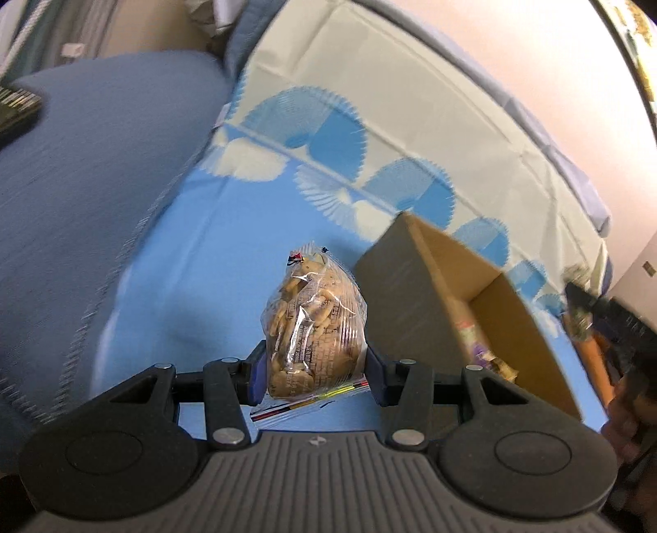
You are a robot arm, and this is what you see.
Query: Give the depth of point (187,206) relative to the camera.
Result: 38.5 cm
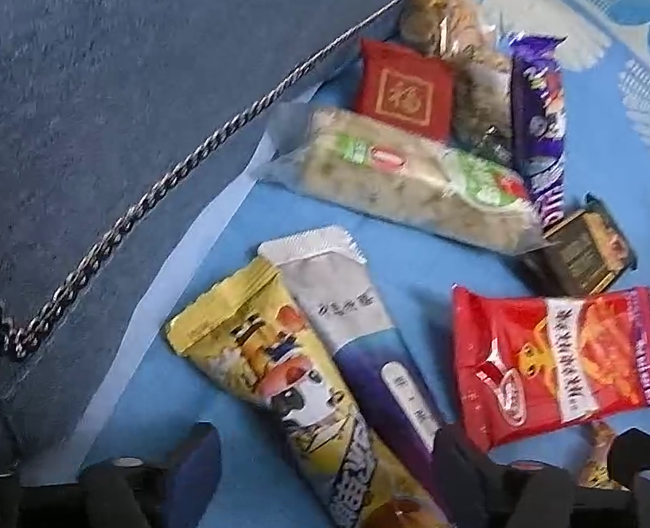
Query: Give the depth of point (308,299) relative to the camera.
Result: 20.8 cm
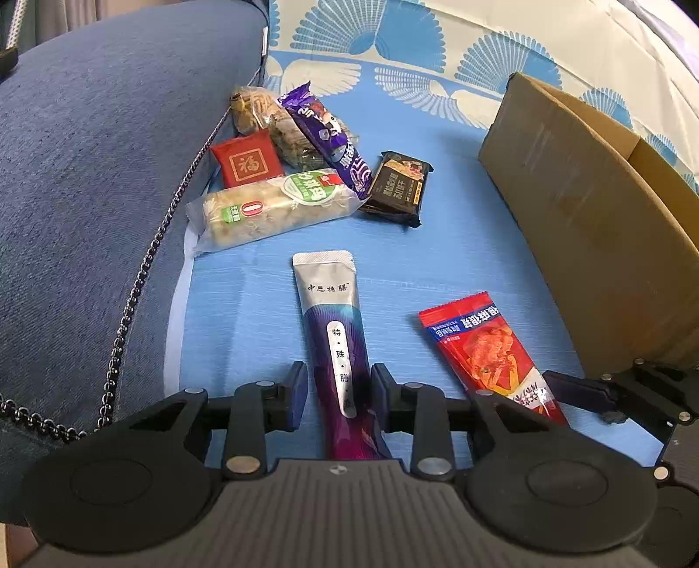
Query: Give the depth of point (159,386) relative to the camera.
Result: 14.9 cm
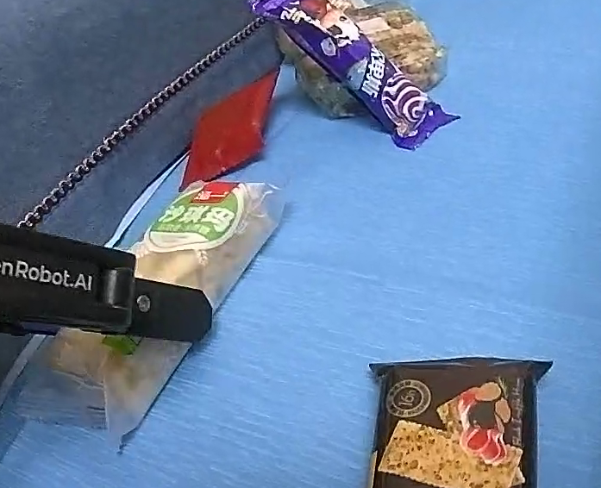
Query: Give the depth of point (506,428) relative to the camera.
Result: 14.4 cm
